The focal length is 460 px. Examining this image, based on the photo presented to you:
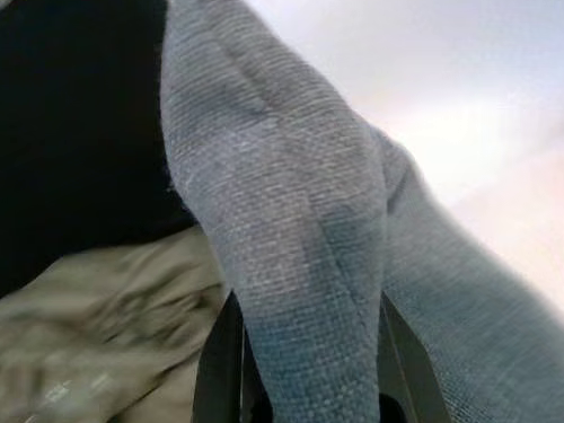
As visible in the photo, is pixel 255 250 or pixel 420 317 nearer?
pixel 255 250

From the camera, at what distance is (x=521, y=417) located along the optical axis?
0.104m

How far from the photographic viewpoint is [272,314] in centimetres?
6.8

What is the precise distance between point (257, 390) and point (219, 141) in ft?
0.138

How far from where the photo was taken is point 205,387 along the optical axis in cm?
7.1

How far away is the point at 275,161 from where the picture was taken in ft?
0.243

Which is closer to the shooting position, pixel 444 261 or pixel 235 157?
pixel 235 157

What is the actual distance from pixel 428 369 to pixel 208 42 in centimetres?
6.8

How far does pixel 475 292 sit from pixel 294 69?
0.265 ft

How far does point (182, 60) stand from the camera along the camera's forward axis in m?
0.090

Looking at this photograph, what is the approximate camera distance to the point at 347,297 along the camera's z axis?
6.8 cm

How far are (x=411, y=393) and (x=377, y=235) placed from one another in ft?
0.078

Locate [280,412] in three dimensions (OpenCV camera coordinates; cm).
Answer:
(0.0, 2.9, 6.7)

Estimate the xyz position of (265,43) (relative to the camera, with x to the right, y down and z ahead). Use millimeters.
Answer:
(-3, -33, 88)

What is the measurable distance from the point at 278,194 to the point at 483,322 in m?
0.078

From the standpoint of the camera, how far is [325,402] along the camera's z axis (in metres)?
0.065

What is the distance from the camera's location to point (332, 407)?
0.213 ft

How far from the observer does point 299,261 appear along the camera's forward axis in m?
0.068

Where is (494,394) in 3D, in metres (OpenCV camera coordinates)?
(0.047, 0.041, 0.106)
